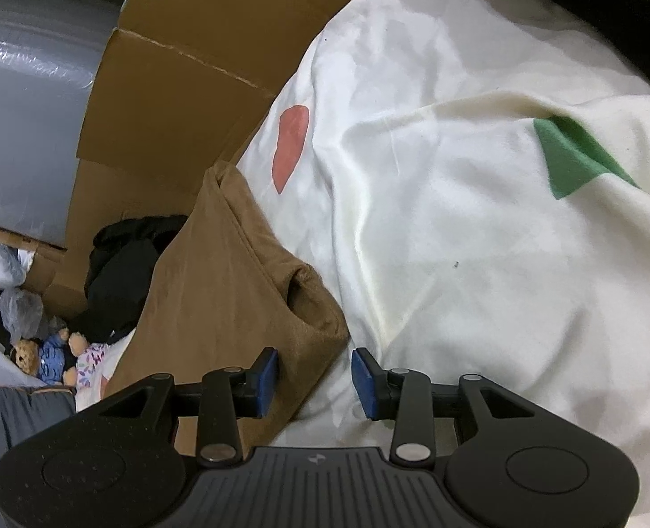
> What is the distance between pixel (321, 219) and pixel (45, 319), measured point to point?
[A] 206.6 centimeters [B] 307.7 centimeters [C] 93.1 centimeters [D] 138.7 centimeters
C
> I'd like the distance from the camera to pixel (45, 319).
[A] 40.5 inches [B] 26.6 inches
B
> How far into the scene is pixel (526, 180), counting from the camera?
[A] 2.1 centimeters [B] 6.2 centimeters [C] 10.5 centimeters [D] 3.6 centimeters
C
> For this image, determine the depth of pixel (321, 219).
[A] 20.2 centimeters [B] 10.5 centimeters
A
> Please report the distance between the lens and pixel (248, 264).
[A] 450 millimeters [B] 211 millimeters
B
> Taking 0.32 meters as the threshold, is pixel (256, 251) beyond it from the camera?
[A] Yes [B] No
B
